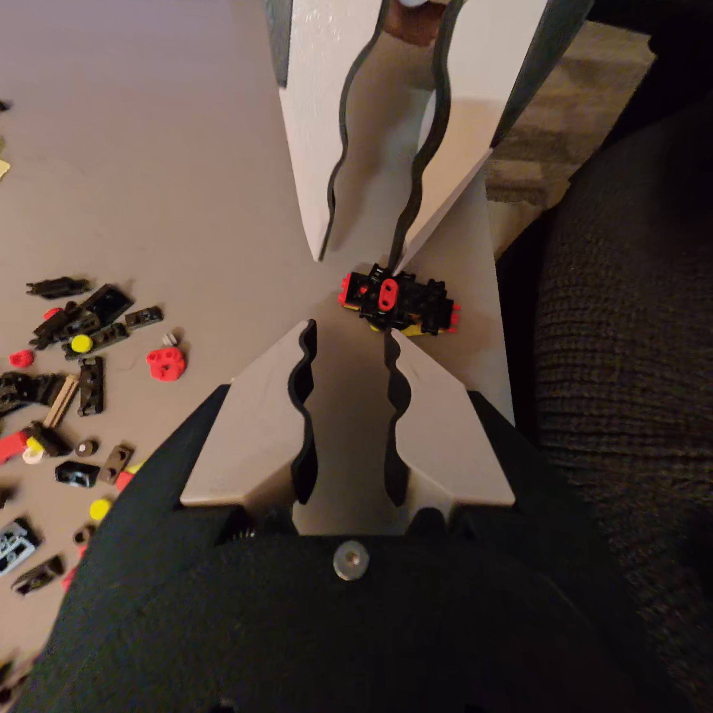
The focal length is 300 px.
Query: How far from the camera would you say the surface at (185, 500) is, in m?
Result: Around 0.063 m.
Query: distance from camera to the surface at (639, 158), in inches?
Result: Close to 6.5 in.
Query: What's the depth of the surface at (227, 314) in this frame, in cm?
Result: It's about 16.2 cm away.
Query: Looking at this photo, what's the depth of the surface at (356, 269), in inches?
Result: About 6.8 in from the camera.
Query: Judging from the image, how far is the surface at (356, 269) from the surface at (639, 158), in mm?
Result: About 167 mm apart.
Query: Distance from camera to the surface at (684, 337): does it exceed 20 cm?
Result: No
